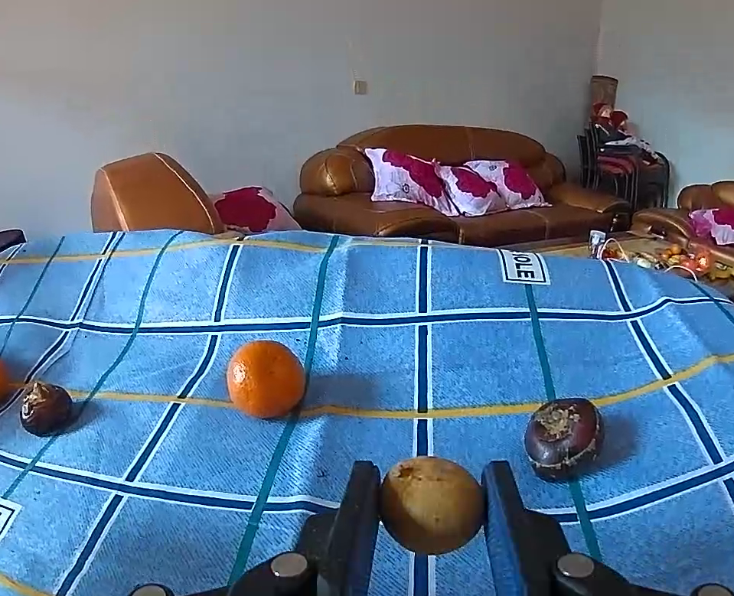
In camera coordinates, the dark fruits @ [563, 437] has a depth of 8.1 inches.
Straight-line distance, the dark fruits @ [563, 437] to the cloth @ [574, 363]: 3.4 inches.
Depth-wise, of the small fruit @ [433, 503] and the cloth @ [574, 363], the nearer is the small fruit.
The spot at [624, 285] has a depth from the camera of 13.1 inches.
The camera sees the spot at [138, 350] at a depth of 13.3 inches.
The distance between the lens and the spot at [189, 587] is 6.1 inches.
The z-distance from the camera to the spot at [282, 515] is 7.7 inches.
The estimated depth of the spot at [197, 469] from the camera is 8.8 inches.
